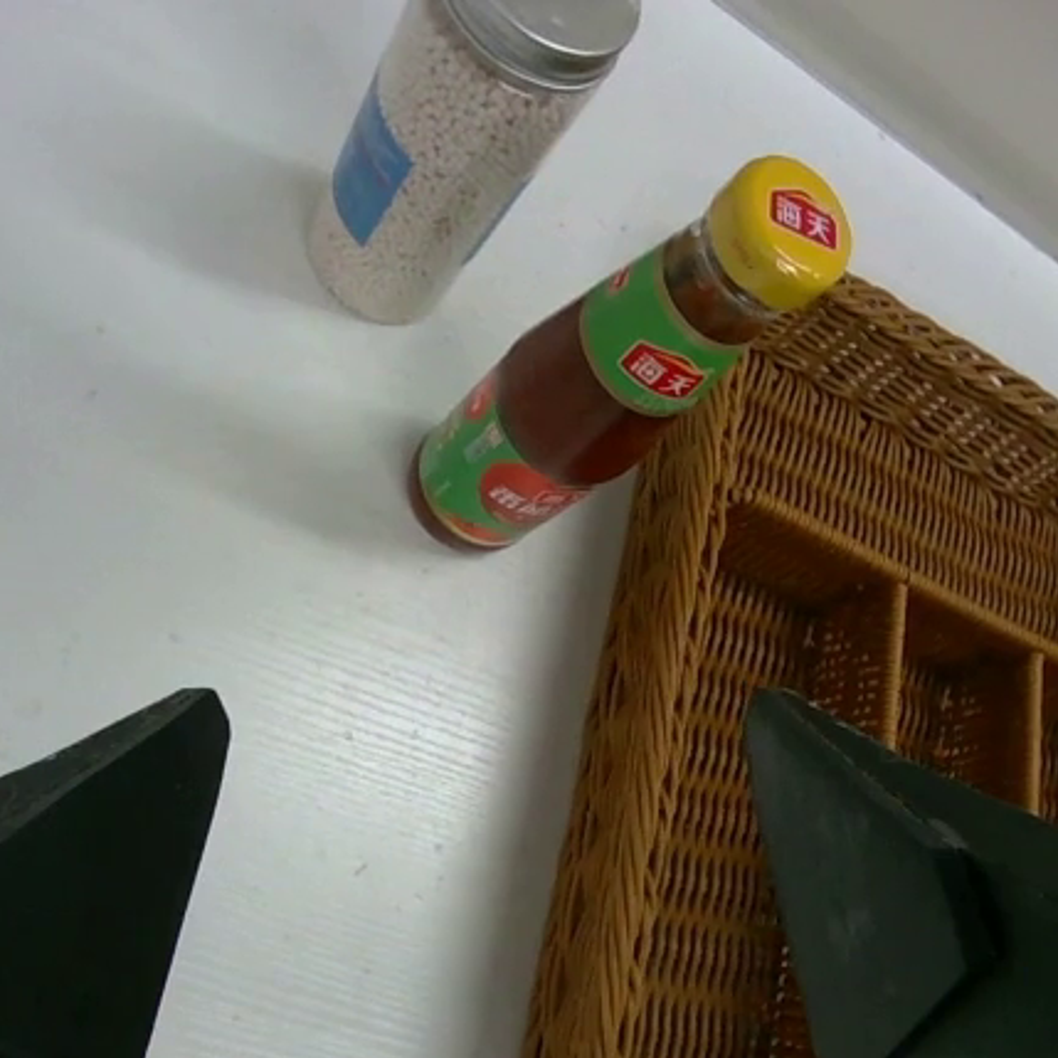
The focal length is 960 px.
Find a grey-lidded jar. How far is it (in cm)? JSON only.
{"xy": [484, 80], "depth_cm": 26.1}
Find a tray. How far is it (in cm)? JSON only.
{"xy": [884, 529], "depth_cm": 46.6}
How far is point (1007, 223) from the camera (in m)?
0.595
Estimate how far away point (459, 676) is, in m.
0.360
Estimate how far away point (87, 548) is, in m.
0.312
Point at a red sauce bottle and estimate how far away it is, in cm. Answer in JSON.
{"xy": [593, 383], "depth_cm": 26.1}
